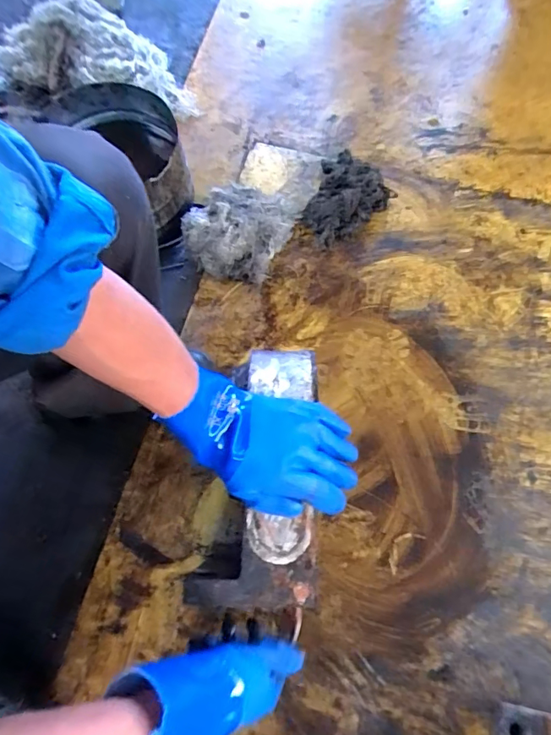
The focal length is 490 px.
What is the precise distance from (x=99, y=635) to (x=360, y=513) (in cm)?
41.2

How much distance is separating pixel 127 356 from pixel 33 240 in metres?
0.113

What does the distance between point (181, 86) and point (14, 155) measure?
923mm

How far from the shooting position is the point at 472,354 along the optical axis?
832 mm

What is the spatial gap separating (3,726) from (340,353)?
0.634 m

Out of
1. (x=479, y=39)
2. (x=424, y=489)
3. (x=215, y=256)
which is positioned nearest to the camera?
(x=424, y=489)

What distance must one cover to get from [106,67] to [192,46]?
0.804 feet

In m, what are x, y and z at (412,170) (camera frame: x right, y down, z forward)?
(0.269, -0.386, 0.958)

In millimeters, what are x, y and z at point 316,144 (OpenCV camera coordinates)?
(83, -451, 987)

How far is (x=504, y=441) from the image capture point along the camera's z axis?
0.780 m

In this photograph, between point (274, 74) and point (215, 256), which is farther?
point (274, 74)

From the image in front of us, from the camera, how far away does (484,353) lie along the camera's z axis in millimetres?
832

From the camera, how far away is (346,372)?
824mm

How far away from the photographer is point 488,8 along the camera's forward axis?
3.386 ft

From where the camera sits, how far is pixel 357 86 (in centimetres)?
102.0

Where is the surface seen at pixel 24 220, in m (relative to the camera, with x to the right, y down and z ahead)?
(-0.146, -0.086, 0.284)

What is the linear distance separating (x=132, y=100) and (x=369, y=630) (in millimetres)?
974

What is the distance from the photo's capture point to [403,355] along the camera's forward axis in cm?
83.2

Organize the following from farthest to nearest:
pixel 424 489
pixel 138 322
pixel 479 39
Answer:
1. pixel 479 39
2. pixel 424 489
3. pixel 138 322

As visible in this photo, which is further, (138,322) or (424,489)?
(424,489)

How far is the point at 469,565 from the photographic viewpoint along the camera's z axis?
2.352ft

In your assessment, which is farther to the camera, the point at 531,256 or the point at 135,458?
the point at 531,256

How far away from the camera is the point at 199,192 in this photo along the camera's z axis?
0.962m
